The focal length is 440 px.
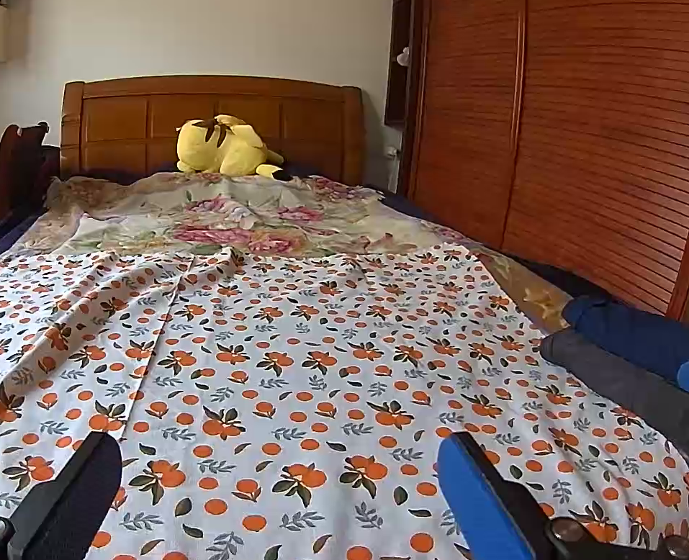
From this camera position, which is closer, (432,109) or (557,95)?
(557,95)

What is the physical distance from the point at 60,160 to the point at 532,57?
1885mm

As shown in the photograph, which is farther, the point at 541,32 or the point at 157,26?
the point at 157,26

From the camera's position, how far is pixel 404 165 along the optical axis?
1.910m

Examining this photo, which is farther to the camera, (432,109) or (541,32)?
(432,109)

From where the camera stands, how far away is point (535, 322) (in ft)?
2.646

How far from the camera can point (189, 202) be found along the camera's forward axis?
1501 millimetres

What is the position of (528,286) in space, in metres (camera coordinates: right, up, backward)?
(0.409, -0.008, -0.927)

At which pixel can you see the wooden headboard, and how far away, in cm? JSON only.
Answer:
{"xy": [210, 107], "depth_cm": 184.7}

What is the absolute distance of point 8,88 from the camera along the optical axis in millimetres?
1518

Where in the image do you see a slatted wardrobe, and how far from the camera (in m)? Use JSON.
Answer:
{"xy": [578, 91], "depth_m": 0.992}

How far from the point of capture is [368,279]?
37.54 inches

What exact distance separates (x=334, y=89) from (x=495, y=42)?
955mm

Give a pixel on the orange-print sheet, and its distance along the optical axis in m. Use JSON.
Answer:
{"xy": [290, 386], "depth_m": 0.546}

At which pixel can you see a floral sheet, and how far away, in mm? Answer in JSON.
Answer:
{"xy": [232, 214], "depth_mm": 1397}

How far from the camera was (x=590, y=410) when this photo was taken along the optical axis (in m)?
0.543

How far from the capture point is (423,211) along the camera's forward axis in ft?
5.485

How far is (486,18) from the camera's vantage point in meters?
1.321

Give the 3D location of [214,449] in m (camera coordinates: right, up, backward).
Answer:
(-0.130, -0.172, -0.415)

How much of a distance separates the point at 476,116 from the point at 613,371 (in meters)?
1.145

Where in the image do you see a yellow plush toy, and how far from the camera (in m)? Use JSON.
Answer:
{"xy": [229, 147], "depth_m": 1.718}

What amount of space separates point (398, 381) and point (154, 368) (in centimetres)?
32.7
